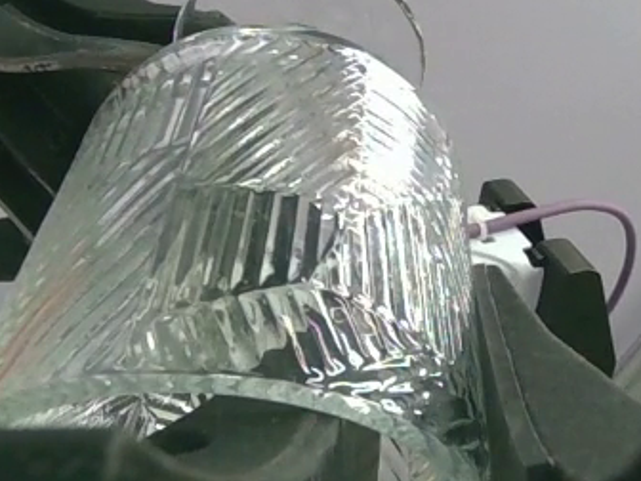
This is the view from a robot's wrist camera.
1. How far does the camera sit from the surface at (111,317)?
9.9 cm
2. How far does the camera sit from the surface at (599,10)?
75.3 cm
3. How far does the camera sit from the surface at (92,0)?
24.6 cm
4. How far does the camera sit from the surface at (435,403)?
10.1 cm
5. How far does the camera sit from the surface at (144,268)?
10.4 cm
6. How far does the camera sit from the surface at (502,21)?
76.2 cm
